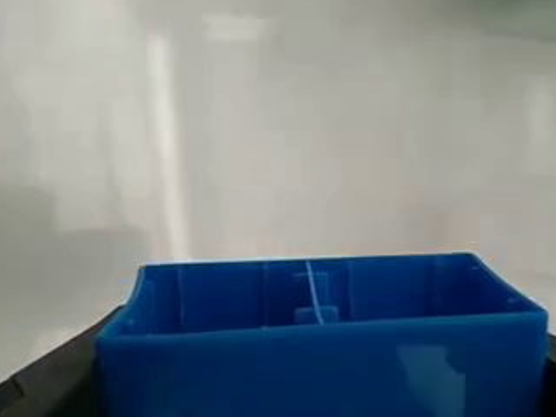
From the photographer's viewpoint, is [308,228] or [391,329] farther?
[308,228]

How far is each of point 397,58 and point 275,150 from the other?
3.28 inches

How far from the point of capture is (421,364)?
79 mm

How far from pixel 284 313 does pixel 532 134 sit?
26.9cm

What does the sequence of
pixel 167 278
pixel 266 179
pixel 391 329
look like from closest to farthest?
pixel 391 329 → pixel 167 278 → pixel 266 179

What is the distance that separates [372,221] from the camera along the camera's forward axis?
0.921 ft

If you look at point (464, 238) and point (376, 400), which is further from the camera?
point (464, 238)

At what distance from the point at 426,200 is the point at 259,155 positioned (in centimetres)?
9.5

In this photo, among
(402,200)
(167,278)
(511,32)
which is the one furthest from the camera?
(511,32)

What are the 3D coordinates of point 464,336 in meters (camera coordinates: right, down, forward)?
(0.026, 0.018, 0.079)

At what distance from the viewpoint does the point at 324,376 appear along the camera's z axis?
3.07 inches

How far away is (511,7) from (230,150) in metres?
0.187

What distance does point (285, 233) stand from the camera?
261mm

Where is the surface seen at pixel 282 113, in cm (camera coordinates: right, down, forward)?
(0.2, -4.3, 26.3)

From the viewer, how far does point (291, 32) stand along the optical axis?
26.6 cm

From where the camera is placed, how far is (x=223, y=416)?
7.7 cm

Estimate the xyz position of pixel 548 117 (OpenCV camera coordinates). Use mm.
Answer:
(155, -52, 335)

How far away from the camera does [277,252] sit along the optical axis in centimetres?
25.9

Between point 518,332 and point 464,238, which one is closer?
point 518,332

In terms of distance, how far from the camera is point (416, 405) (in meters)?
0.079

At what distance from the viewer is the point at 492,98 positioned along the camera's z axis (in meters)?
0.317

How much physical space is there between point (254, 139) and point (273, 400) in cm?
18.8

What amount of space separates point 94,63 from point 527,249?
0.249 metres
